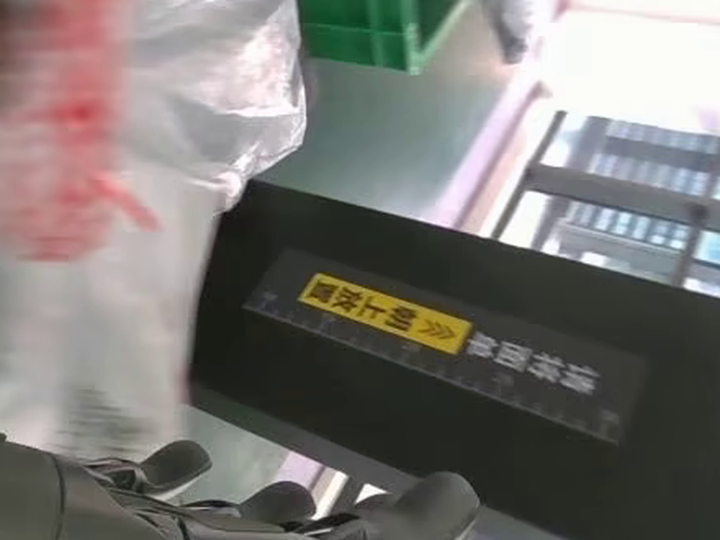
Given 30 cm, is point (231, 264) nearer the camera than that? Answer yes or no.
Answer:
No.
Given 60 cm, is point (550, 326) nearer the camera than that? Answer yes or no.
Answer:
Yes.
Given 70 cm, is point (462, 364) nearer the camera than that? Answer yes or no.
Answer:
Yes.
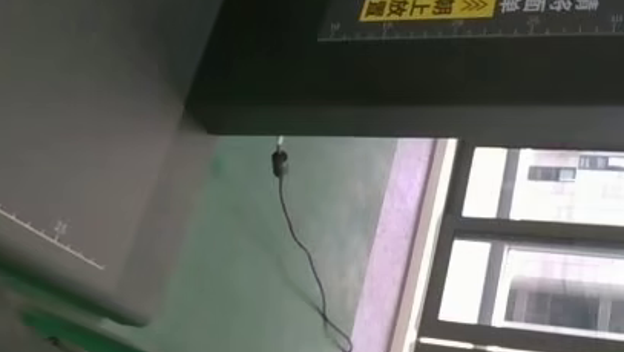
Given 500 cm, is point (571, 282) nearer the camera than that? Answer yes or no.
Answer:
Yes.
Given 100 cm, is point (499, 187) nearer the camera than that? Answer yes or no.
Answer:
No.
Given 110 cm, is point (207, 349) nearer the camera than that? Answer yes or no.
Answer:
Yes.
